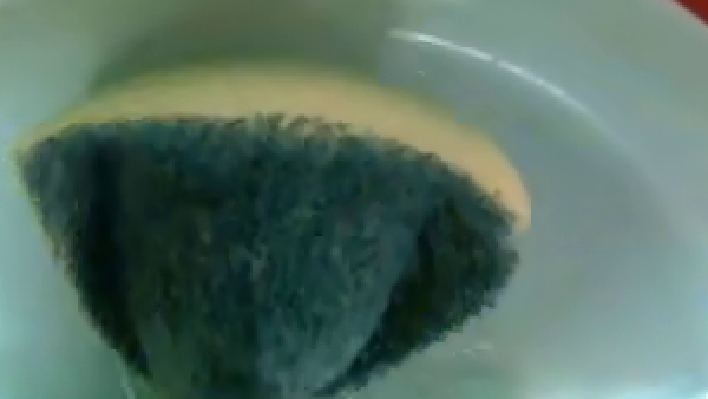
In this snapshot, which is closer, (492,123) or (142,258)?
(142,258)

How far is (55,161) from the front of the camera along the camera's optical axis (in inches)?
2.89

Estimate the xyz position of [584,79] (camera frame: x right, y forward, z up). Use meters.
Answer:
(0.031, 0.112, 0.017)

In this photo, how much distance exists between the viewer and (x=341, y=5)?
9.7 centimetres

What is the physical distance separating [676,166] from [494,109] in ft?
0.105

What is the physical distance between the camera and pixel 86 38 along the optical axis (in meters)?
0.087

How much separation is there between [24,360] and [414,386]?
0.056 metres

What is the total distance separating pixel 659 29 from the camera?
110 mm

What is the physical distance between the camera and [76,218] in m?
0.073

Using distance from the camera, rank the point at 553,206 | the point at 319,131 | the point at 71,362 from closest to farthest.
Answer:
the point at 319,131, the point at 71,362, the point at 553,206

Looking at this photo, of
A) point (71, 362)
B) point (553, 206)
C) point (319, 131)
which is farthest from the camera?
point (553, 206)

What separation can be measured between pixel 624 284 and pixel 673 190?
16 millimetres

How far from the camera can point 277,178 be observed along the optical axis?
0.072 m

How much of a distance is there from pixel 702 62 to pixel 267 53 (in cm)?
6.2

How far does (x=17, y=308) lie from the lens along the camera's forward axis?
9.0 cm

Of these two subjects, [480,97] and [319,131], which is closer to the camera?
[319,131]

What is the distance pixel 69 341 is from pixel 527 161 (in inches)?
2.67

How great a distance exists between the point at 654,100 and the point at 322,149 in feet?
0.208

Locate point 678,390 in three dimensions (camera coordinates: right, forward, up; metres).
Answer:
(0.052, 0.136, -0.031)

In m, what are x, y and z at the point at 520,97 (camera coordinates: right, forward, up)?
(0.023, 0.111, 0.014)

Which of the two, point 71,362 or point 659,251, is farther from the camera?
point 659,251

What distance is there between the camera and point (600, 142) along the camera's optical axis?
118 mm

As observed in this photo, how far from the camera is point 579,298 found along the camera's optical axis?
12.4 centimetres
